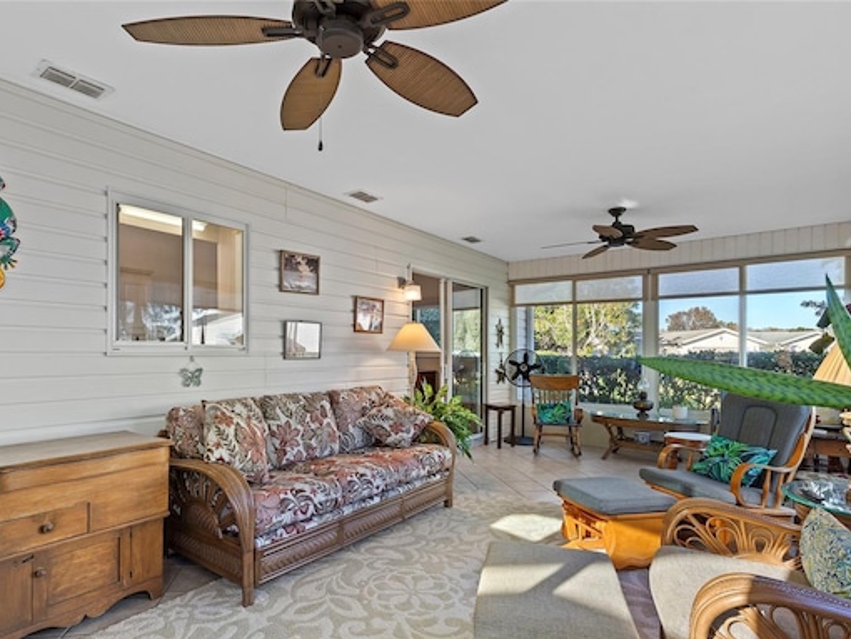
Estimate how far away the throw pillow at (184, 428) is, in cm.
298.4
